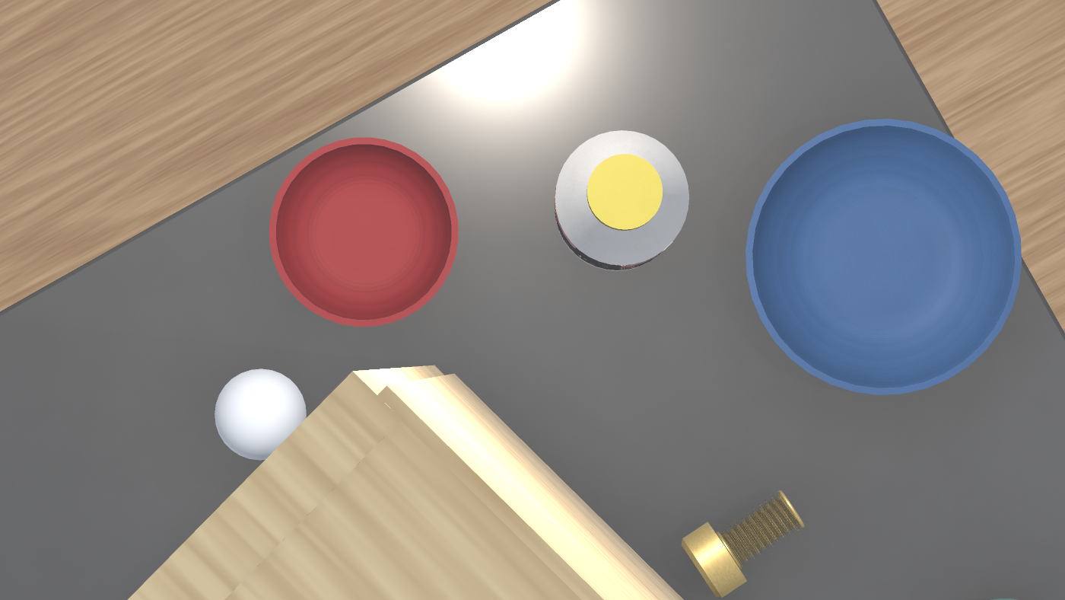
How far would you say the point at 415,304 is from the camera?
1.54 m

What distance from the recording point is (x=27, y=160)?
2.37 meters

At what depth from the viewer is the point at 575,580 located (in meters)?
0.90

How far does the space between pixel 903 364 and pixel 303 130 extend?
88.6 centimetres

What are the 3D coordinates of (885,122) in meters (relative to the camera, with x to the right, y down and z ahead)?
(0.153, -0.077, 1.538)

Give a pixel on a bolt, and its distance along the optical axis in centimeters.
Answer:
(738, 544), 154.0 centimeters

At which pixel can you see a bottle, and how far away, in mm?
[621,200], 1404 mm

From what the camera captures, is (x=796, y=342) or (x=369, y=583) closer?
(x=369, y=583)

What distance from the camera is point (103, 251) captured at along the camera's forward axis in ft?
7.76

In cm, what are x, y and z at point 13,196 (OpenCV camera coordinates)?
(-34.7, -6.9, 236.6)

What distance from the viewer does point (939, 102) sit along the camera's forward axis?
2.36 metres

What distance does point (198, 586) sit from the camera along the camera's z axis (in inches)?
35.54

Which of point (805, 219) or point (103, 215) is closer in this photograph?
point (805, 219)

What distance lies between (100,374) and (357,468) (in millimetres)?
677

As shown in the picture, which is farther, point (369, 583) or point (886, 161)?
point (886, 161)

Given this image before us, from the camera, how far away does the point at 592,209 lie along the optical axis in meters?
1.40

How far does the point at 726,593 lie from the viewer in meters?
1.54

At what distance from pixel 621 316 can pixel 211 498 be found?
198mm

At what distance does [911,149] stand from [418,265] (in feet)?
0.73
